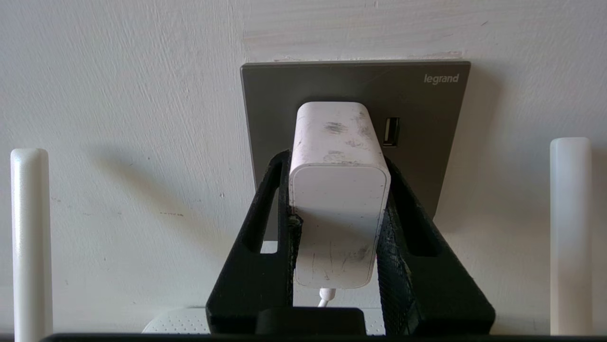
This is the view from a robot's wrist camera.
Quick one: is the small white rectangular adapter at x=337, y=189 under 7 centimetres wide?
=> Yes.
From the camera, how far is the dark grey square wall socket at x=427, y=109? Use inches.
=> Roughly 4.4 inches.
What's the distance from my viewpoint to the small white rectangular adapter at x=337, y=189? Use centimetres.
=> 8.4 centimetres, roughly.
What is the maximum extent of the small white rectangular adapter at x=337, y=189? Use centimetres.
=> I'd say 6.5 centimetres.
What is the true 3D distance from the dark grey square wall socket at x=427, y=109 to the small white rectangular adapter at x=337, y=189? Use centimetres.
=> I'd say 5.3 centimetres.
